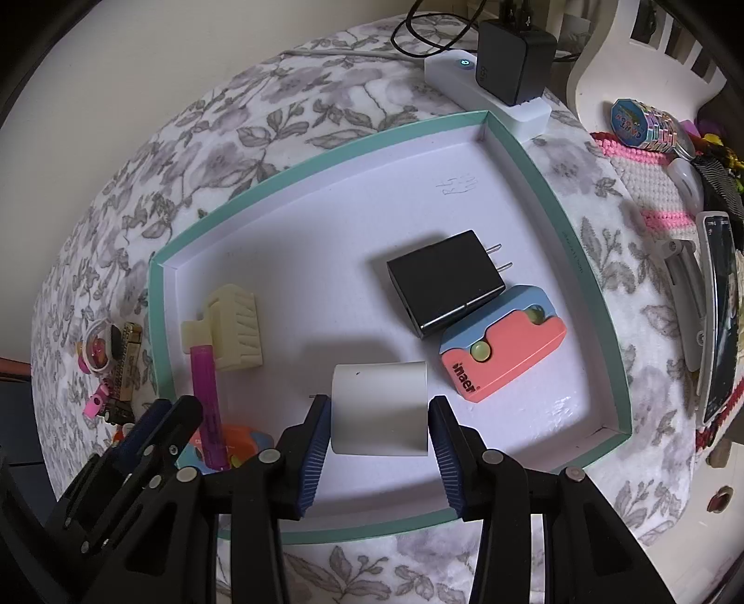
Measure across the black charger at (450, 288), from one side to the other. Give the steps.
True size ~ 4.0 cm
Edges: (429, 245), (464, 316)
Size in pixels = sqrt((464 - 429)**2 + (316 - 245)**2) = 79 px
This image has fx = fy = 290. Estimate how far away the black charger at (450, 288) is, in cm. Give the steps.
Distance from the camera = focal length * true size / size in pixels = 290 * 4.0 / 79 = 14.7 cm
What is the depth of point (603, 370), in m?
0.132
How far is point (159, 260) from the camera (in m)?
0.185
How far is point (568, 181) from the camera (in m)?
0.160
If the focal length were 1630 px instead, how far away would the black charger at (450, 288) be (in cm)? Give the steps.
Distance from the camera = focal length * true size / size in pixels = 1630 * 4.0 / 79 = 82.5 cm
